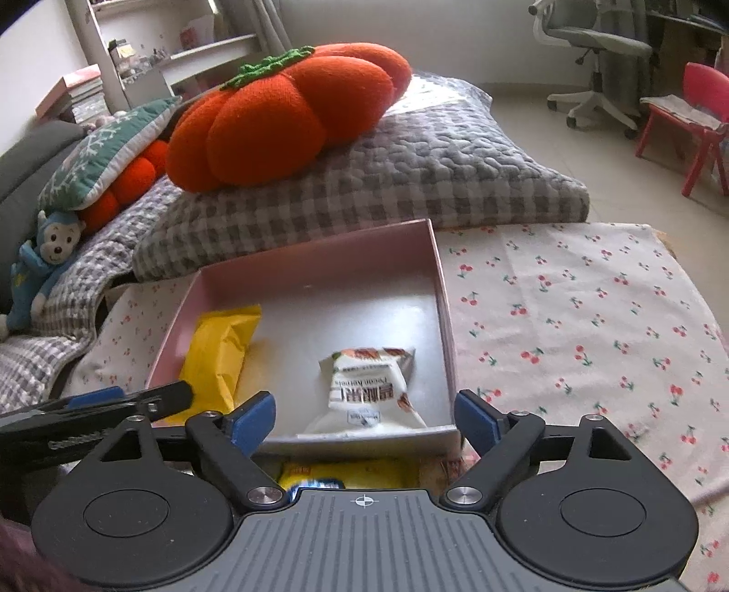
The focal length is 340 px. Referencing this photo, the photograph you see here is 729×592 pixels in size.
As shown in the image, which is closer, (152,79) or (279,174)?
(279,174)

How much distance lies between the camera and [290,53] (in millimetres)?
404

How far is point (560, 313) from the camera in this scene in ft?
0.823

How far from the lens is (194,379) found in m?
0.245

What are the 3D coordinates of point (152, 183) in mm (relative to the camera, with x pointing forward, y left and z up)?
(628, 490, 300)

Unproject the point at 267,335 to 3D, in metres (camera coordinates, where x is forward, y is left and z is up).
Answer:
(0.312, 0.093, -0.020)

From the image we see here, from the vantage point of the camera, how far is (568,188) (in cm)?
31.4

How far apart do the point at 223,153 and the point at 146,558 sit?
38.9cm

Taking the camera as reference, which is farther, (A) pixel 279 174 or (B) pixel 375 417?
(A) pixel 279 174

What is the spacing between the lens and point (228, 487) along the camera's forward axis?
6.0 centimetres

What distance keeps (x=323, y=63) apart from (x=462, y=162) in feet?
0.660

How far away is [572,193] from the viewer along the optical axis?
314 millimetres

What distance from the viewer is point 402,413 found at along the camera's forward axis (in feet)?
0.648

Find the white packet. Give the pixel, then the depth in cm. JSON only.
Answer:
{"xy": [367, 387], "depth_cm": 21.4}

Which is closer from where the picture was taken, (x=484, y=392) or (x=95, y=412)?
(x=95, y=412)

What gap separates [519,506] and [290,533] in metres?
0.040

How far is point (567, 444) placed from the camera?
0.247ft

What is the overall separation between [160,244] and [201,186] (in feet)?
0.348
